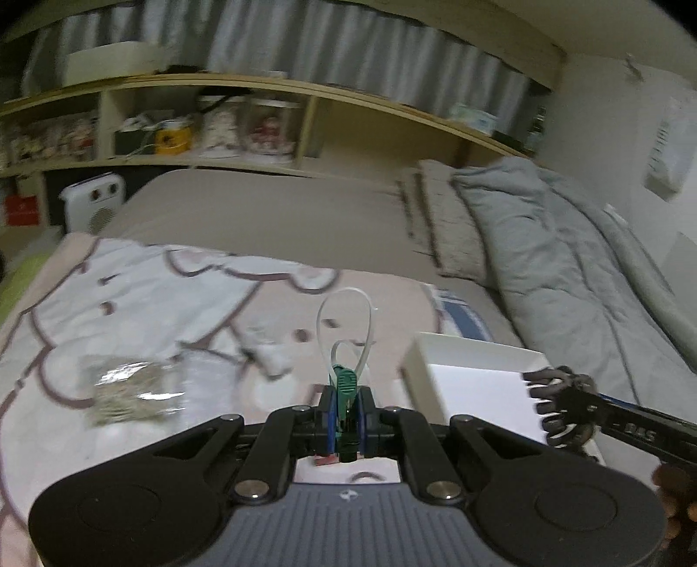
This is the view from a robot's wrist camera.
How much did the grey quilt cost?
Can't tell from the photo.
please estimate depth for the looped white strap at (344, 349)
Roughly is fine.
44 cm
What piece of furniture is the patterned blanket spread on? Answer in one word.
Bed
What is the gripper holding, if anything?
It is holding a small green object with a looped white strip sticking up from it.
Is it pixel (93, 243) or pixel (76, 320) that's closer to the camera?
pixel (76, 320)
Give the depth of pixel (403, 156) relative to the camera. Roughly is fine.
116 cm
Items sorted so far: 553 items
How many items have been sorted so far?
553 items
